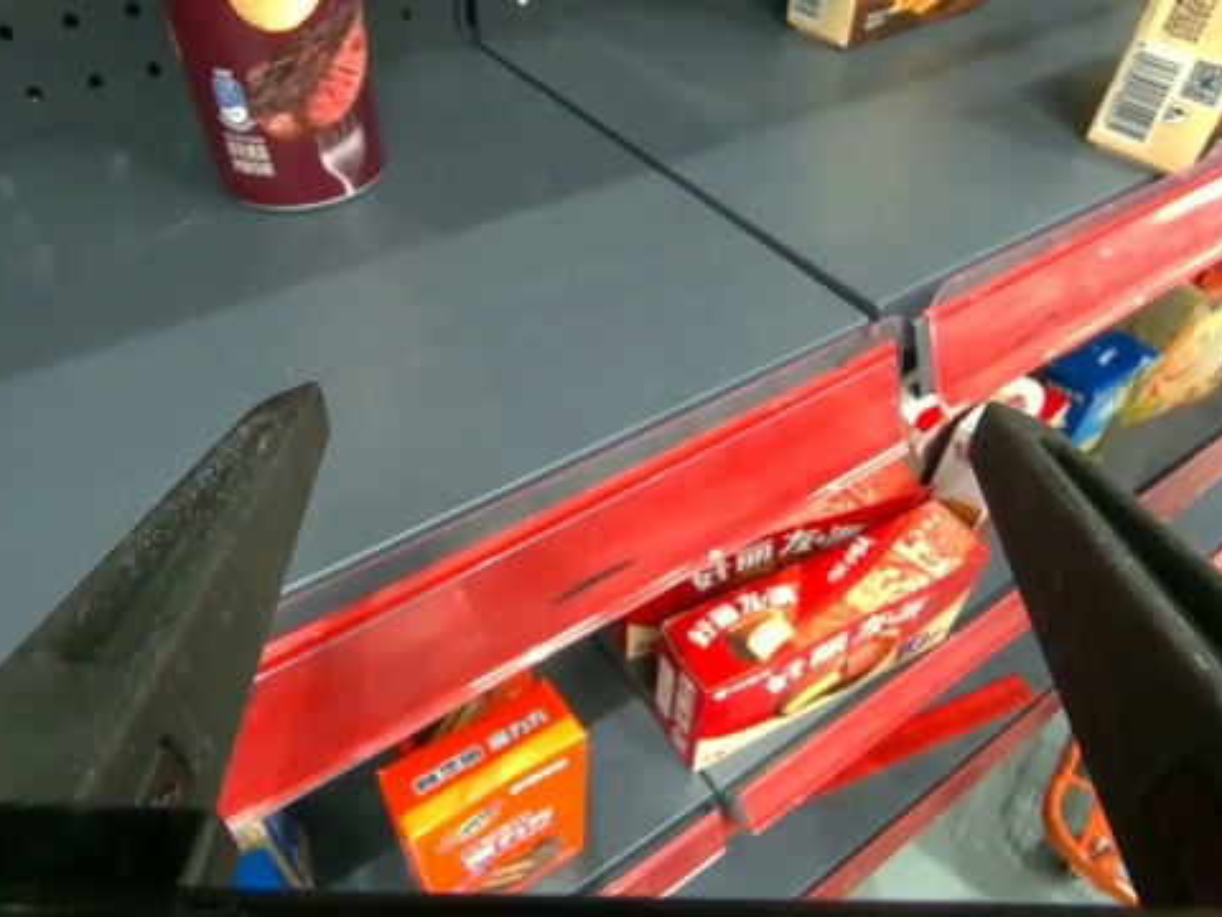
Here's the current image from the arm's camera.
**Question:** What's the span of the red box seen at (790,640) along its longest direction (mm)?
**Answer:** around 252mm

